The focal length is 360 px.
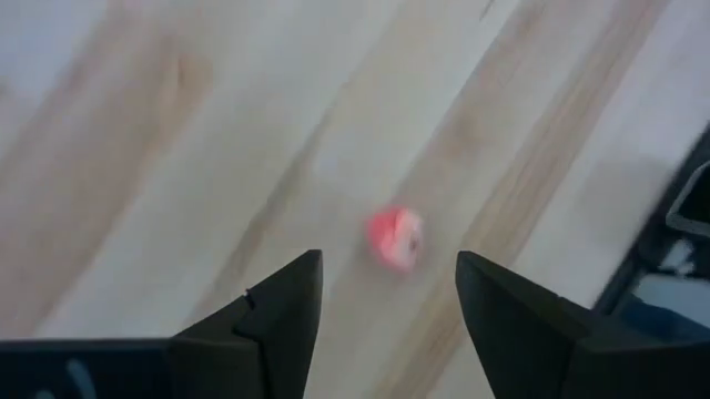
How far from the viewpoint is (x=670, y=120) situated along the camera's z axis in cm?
22.0

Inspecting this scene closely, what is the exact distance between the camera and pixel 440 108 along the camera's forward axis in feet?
0.616

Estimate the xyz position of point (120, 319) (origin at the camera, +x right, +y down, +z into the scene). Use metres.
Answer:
(-0.107, 0.053, 0.160)

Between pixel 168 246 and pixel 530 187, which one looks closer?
pixel 168 246

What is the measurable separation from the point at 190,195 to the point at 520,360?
14.3 cm

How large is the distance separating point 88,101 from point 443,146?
0.526 feet

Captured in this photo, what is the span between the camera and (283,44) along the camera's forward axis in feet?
0.534

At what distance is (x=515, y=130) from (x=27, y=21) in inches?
8.71

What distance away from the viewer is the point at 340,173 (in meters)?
0.177

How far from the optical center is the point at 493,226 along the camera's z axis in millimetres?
203

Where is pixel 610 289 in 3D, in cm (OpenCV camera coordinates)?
(15.8, 5.5, 22.2)

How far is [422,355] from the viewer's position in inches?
7.92

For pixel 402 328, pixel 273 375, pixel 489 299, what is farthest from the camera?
pixel 402 328

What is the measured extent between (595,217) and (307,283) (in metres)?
0.207

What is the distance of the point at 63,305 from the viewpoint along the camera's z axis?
0.505 ft

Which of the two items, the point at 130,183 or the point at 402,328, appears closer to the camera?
the point at 130,183

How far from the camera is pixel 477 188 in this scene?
19.8cm

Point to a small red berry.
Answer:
[395,237]
